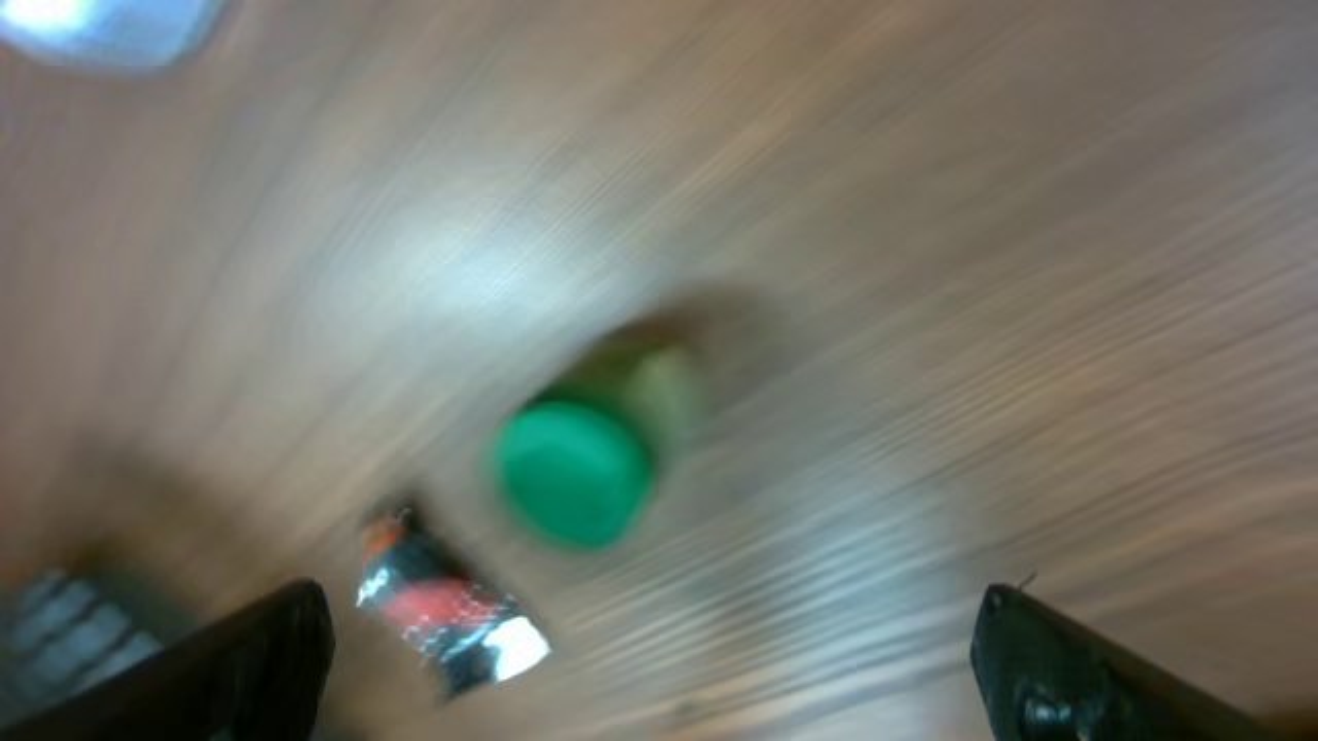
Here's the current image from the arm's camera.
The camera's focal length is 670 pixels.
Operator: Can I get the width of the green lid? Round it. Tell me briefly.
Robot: The breadth of the green lid is about 6 centimetres.
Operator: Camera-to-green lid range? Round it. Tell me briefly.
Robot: The depth at the green lid is 25 centimetres.
